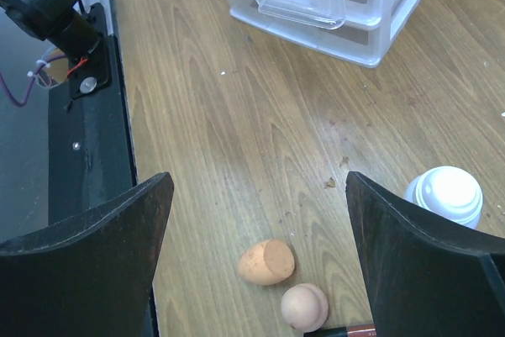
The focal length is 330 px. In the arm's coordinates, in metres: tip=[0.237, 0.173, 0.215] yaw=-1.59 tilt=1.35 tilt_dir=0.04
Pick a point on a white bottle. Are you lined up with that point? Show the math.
White bottle: pixel (447, 190)
Spot straight below the gripper: (315, 247)
Gap right in the picture ≈ 0.089 m
Gap up in the picture ≈ 0.002 m
Picture right, in the arm's axes = (cos(yaw), sin(yaw)) = (cos(-1.59), sin(-1.59)) = (-0.019, -1.000)
Picture up, in the arm's axes = (-sin(yaw), cos(yaw)) = (1.000, -0.019)
Move = gap right × picture right + gap up × picture up = 0.089 × (-0.019, -1.000) + 0.002 × (1.000, -0.019) = (0.000, -0.089) m
Goal = tip + move = (0.237, 0.173) + (0.000, -0.089) = (0.237, 0.084) m
Distance to move = √(0.000² + (-0.089)²) = 0.089 m
Lined up (within 0.02 m)? 0.089 ≥ 0.02, so no
